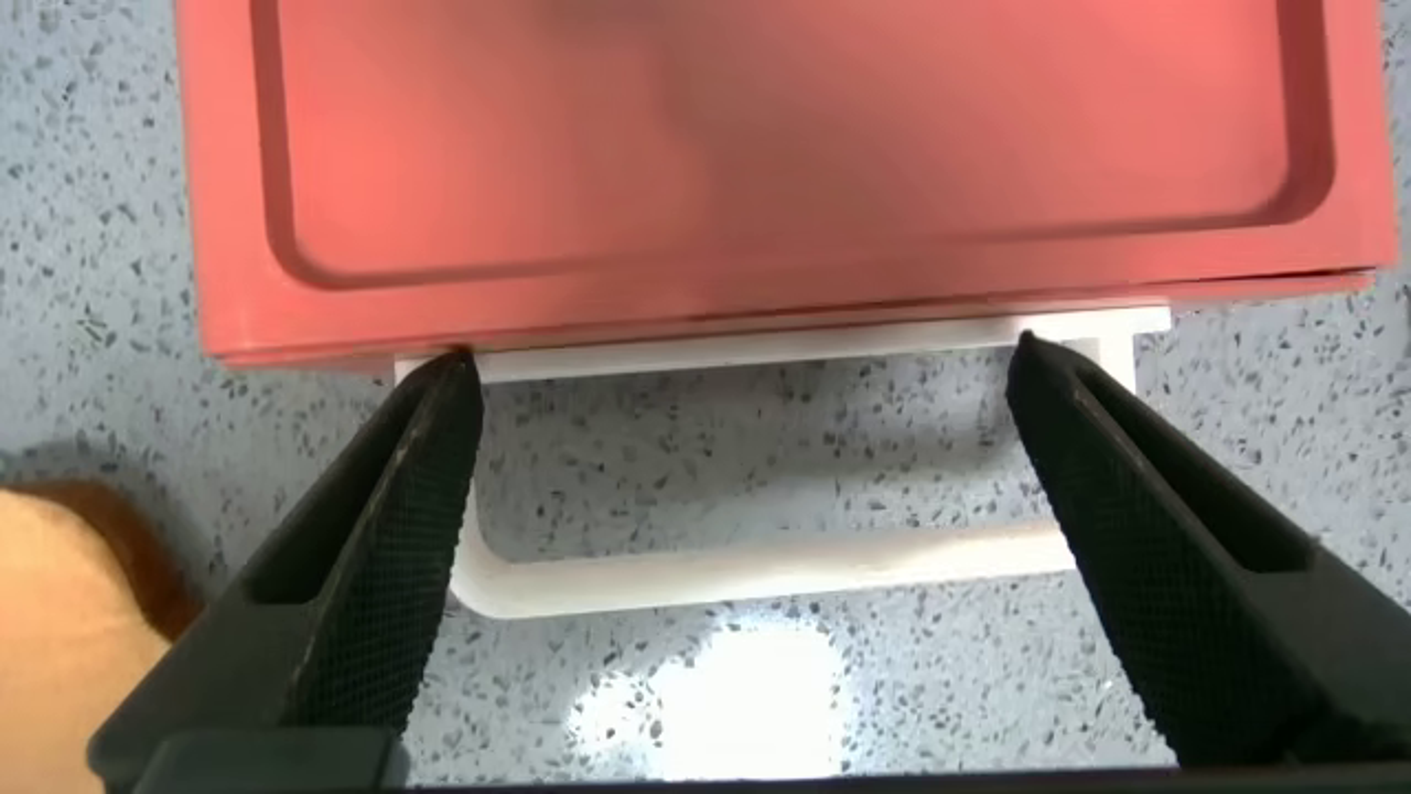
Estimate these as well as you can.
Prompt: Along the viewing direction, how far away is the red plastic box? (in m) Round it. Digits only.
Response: 0.11

